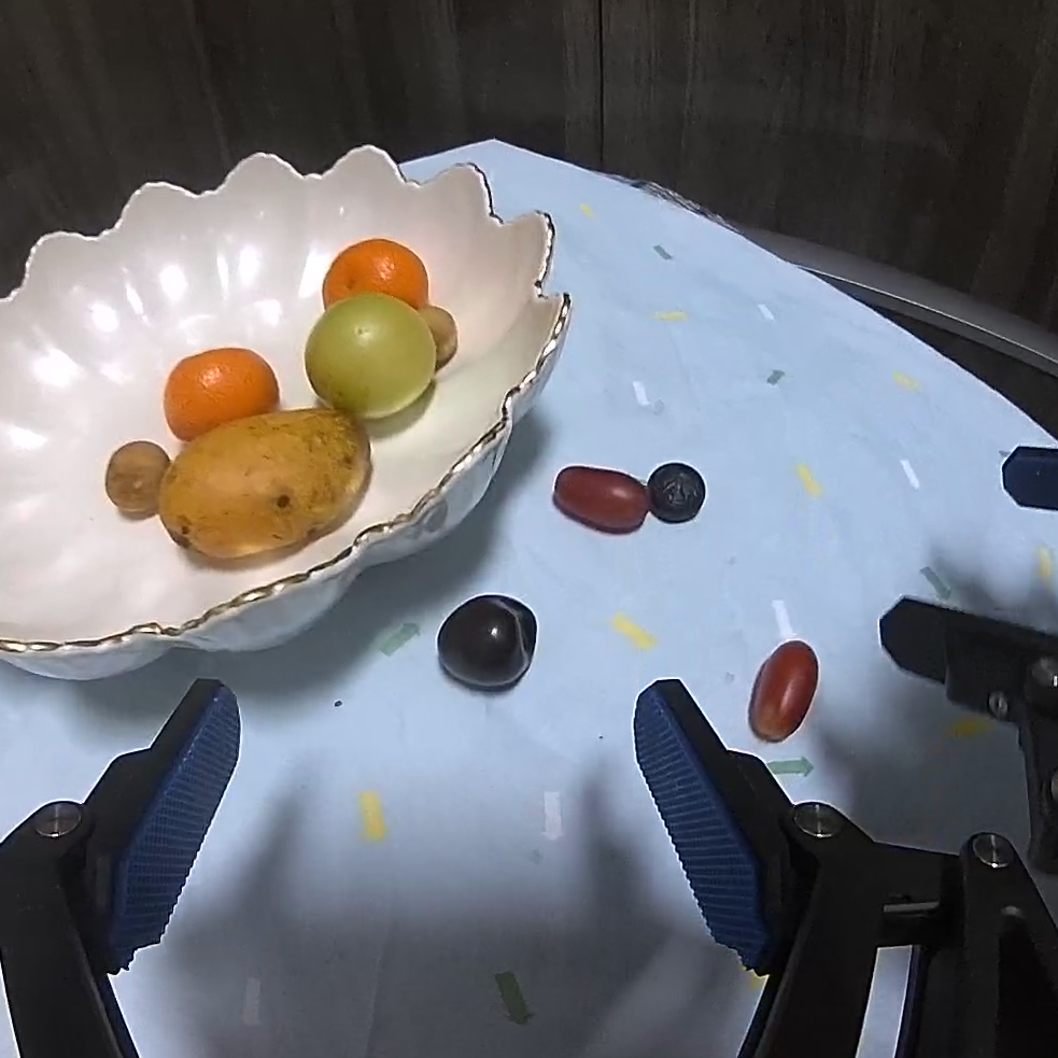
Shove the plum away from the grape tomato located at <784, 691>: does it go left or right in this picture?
Left.
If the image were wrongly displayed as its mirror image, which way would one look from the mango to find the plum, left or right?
Left.
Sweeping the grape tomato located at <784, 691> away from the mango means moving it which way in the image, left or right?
Right.
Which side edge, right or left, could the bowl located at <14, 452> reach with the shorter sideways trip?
Left.
